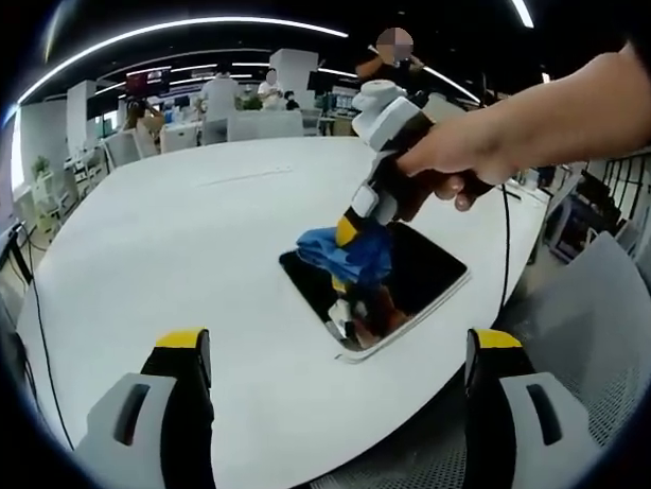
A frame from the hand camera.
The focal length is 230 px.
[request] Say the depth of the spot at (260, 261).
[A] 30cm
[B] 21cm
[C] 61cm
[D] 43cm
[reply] A
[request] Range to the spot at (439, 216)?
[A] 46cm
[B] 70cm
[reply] A
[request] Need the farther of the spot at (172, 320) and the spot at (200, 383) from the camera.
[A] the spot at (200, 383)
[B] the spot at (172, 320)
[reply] B
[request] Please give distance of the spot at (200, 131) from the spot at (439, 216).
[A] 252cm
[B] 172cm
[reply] A
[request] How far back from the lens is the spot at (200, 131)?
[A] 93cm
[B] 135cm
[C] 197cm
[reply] C
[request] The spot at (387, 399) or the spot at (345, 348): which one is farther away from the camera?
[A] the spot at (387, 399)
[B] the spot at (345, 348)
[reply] B
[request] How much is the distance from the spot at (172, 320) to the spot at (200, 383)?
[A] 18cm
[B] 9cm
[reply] A
